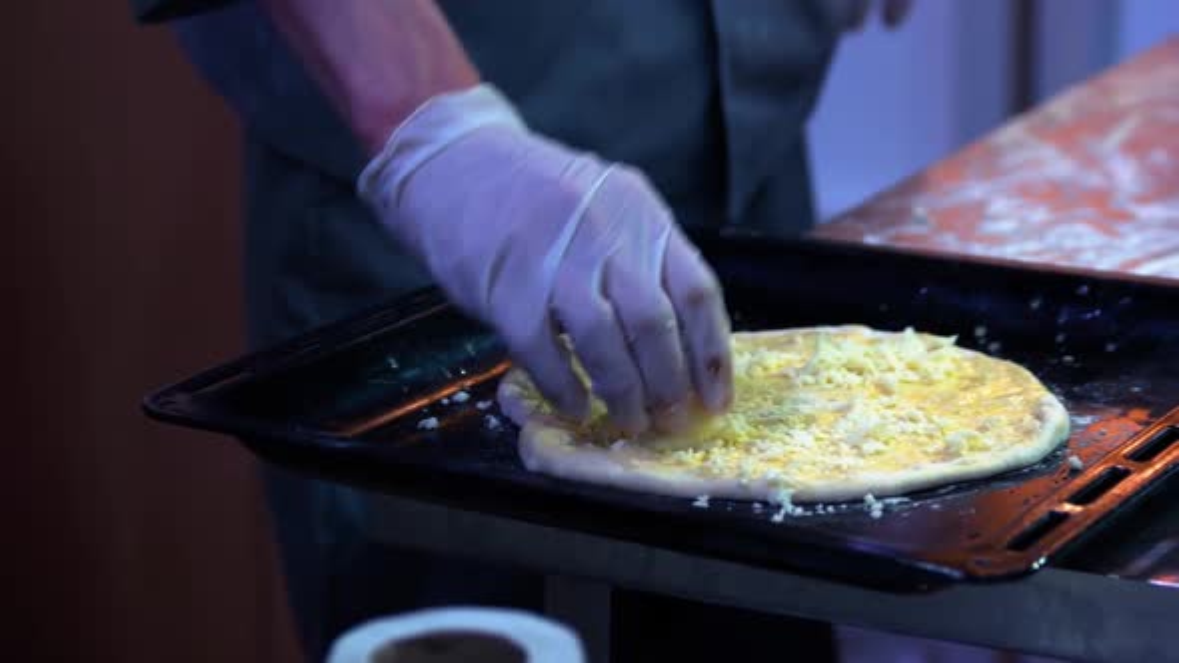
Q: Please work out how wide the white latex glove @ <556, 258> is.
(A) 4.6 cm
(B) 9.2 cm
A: B
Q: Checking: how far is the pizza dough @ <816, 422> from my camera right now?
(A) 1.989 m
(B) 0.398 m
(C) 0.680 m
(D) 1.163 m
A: D
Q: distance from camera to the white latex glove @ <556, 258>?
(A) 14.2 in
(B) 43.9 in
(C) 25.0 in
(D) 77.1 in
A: B
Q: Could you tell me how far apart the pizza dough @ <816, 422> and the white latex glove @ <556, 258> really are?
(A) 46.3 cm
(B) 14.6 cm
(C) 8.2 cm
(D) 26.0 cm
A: B
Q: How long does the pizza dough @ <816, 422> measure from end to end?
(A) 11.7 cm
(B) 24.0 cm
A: B
